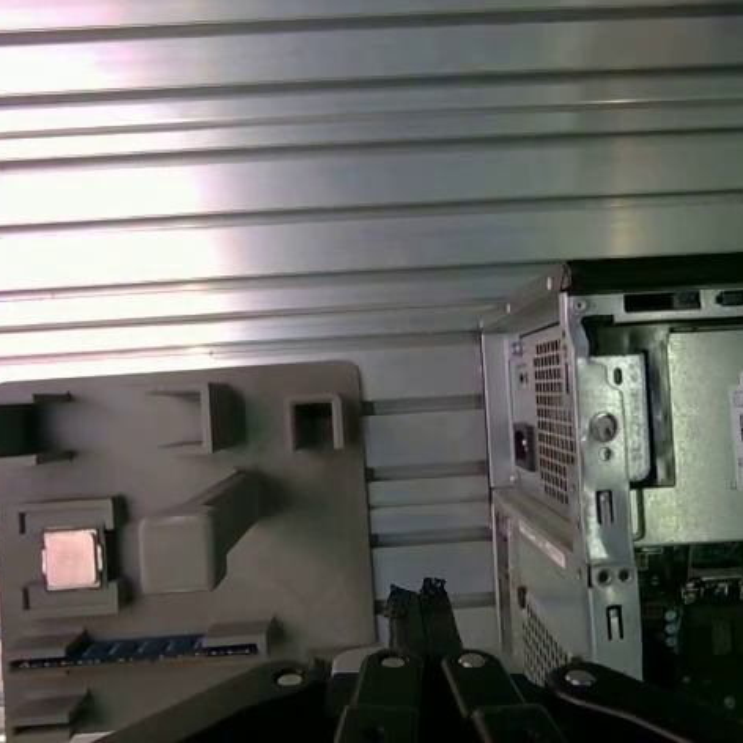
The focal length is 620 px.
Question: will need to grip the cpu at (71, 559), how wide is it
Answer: Somewhere near 3.4 cm.

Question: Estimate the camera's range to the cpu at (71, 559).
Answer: Roughly 35.0 cm from the viewpoint.

